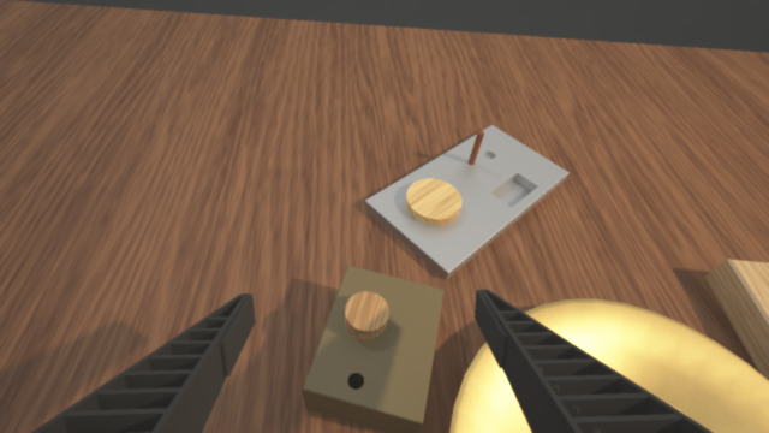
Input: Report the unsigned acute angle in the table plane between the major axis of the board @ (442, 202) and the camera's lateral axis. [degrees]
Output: 43
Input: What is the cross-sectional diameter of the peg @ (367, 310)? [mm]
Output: 20
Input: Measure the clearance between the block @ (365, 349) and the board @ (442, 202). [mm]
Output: 25
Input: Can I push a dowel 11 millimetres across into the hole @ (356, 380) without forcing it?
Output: No.
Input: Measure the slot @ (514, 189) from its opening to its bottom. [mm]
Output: 7
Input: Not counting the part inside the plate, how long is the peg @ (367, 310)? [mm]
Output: 9
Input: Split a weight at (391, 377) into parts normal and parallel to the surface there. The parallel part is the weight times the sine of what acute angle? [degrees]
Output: 0
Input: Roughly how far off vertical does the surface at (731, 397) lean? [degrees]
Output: 69
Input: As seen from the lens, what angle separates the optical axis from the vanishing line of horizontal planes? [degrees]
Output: 48
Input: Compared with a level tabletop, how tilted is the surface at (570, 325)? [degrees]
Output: 21
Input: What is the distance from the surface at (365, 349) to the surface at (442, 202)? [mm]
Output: 121
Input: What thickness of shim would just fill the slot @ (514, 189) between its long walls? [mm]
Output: 19
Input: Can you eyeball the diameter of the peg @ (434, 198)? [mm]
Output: 38
